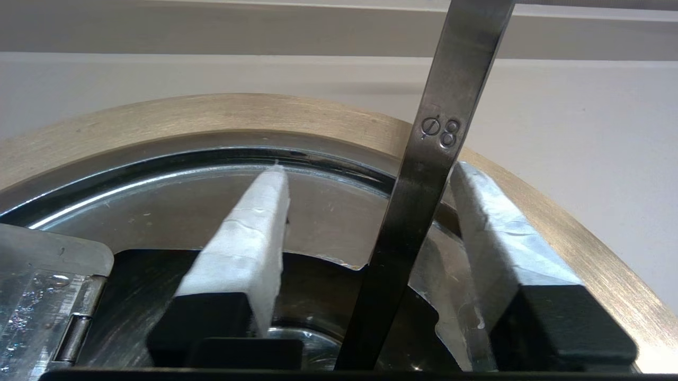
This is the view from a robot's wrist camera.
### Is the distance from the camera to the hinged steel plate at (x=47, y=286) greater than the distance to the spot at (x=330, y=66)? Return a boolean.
false

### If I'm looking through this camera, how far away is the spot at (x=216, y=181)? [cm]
13.9 cm

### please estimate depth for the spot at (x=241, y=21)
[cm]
18.4 cm

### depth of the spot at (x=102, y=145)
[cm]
14.0 cm

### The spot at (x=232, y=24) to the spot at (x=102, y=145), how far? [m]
0.093 m

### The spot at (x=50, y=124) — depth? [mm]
156 mm

